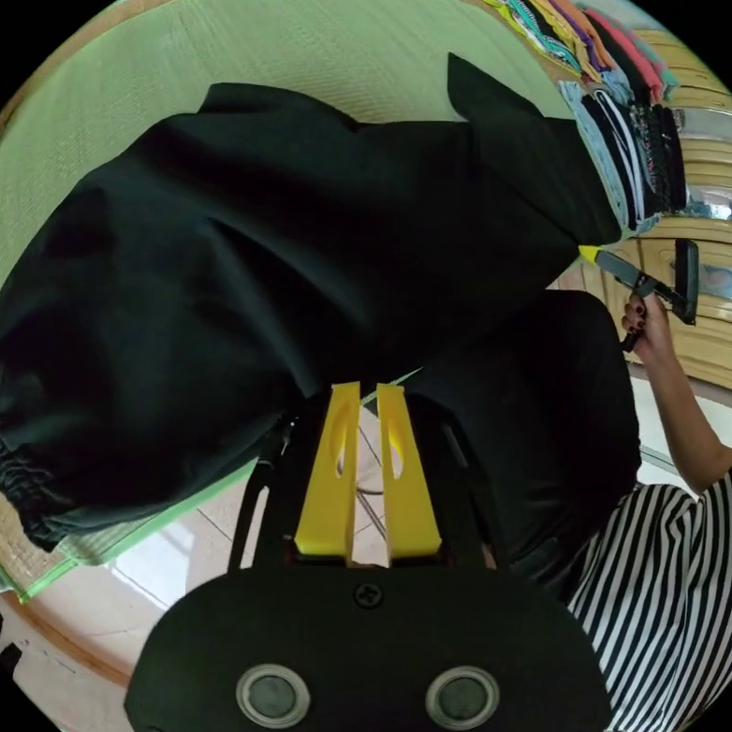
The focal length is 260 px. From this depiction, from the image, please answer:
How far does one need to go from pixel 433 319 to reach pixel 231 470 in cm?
18.9

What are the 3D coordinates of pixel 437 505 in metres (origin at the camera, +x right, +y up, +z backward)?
(0.021, -0.040, -0.067)

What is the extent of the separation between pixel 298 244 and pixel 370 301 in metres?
0.06

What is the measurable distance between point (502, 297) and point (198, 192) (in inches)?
10.27

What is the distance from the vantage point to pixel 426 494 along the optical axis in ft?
0.23

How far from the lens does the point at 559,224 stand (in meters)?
0.28

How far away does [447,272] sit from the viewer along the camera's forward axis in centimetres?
20.8

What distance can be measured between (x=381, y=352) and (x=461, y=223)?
0.472 ft

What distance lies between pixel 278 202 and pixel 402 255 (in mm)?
95

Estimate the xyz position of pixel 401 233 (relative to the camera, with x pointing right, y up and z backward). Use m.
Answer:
(0.026, 0.102, -0.189)

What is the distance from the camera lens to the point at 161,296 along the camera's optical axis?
0.13 m

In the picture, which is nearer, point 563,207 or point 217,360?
point 217,360

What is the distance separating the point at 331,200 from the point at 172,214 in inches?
4.17

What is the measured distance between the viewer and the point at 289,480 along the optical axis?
0.246ft

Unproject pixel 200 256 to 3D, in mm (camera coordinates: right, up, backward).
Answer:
(-101, 70, -137)

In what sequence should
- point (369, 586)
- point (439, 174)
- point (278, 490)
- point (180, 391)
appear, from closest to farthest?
1. point (369, 586)
2. point (278, 490)
3. point (180, 391)
4. point (439, 174)

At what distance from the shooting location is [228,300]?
0.15 m

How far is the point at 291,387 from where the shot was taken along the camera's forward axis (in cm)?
16.6

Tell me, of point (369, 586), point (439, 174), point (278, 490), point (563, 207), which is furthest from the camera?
point (563, 207)

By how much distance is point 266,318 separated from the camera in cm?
15.5

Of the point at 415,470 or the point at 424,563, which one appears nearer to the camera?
the point at 424,563

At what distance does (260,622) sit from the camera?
3.4 cm

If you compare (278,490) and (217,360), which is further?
(217,360)
